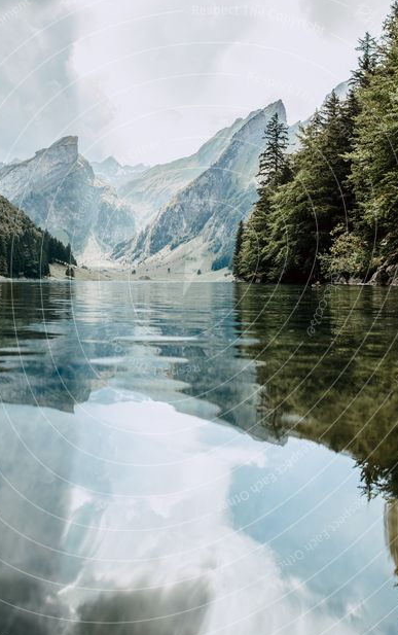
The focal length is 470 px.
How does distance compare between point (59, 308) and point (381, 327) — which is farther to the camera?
point (59, 308)

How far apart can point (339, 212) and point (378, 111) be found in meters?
21.6

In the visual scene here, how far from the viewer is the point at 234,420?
5.00 meters

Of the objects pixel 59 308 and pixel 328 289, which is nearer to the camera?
pixel 59 308

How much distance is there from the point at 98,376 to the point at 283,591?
4.77 meters

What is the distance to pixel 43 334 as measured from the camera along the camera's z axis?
11.0m

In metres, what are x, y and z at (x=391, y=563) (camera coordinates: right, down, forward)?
(1.08, 1.38, 2.73)

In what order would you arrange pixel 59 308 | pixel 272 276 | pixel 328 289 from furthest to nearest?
pixel 272 276, pixel 328 289, pixel 59 308

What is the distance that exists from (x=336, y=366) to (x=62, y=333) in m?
6.90

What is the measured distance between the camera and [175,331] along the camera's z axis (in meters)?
12.6

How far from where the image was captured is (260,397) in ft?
18.7

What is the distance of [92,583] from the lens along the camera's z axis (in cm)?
264

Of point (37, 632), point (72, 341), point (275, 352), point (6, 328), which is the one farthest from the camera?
point (6, 328)

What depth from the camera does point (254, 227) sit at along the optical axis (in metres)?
77.3

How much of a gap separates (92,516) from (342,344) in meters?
6.83

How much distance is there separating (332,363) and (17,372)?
15.4 ft

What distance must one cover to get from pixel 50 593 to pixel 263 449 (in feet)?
7.06

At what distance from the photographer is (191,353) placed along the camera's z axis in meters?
8.93

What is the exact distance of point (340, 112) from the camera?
49.9m

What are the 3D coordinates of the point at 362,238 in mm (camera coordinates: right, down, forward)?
(14200, -6906, 40644)

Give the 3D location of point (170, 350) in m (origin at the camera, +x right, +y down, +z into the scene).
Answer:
(-0.58, 0.65, 9.38)

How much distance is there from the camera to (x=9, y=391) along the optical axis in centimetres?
580
